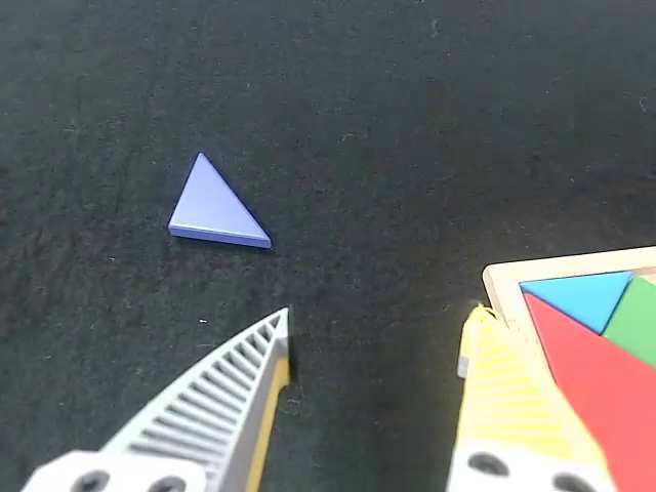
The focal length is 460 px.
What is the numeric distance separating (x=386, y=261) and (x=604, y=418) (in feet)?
0.313

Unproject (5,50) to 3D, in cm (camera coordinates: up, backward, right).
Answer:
(12.6, -29.4, -20.6)

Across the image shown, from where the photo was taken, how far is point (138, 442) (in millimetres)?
80

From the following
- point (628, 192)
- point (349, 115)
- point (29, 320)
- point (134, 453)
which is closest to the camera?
point (134, 453)

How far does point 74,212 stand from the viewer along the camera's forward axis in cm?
22.1

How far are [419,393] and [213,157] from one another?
0.494 feet

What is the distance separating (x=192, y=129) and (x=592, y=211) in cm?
20.1

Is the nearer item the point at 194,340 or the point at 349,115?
the point at 194,340

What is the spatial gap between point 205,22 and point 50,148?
0.416 ft

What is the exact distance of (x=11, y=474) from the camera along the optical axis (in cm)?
16.0

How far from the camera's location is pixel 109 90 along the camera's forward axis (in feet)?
0.878

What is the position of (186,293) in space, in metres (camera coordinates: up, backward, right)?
(-0.019, -0.195, -0.059)

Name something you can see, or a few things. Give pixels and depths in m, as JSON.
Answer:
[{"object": "purple triangle", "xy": [214, 209], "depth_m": 0.209}]

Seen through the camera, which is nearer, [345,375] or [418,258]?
[345,375]

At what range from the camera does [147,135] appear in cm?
24.6

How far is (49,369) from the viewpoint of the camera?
0.588 feet

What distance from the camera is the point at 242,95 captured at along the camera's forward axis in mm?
261

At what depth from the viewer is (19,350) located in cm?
18.4
